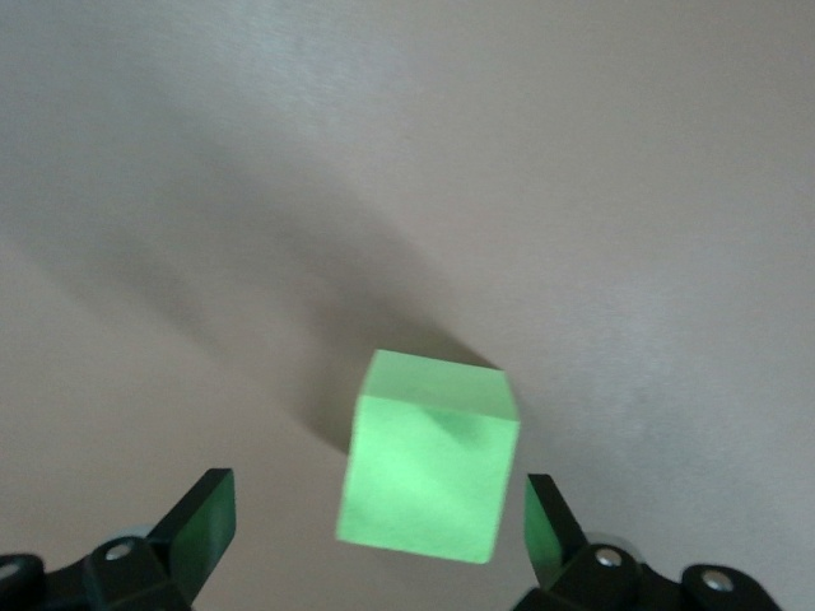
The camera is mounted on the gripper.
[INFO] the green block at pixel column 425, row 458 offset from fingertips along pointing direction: 0.4 in
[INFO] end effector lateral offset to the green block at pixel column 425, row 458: Right by 0.6 in
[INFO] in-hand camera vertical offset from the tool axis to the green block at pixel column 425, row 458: Up by 0.4 in
